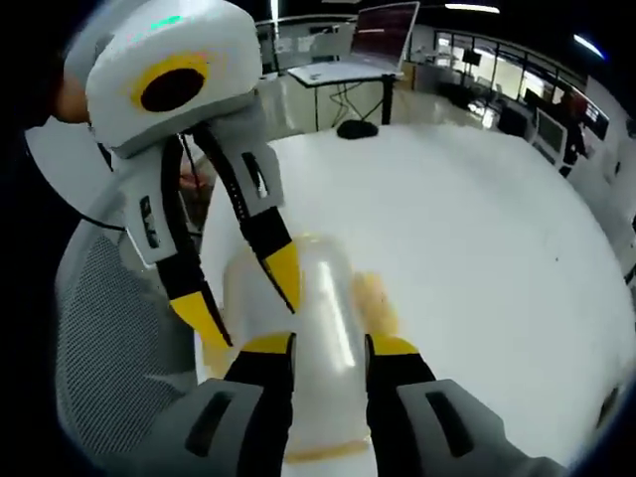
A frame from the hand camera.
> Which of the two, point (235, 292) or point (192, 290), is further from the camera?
point (235, 292)
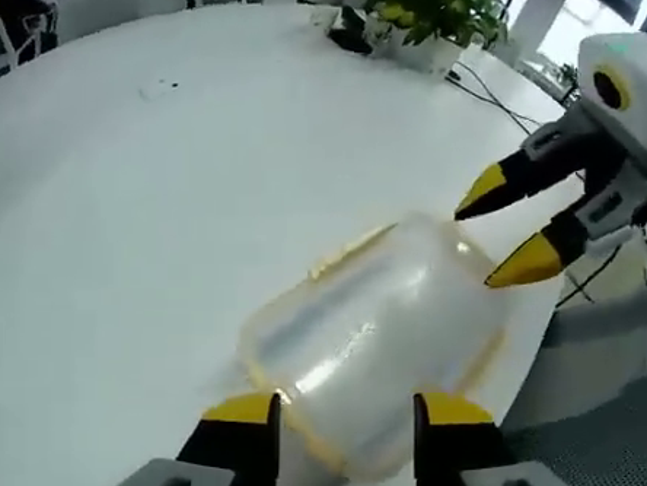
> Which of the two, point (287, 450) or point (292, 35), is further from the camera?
point (292, 35)
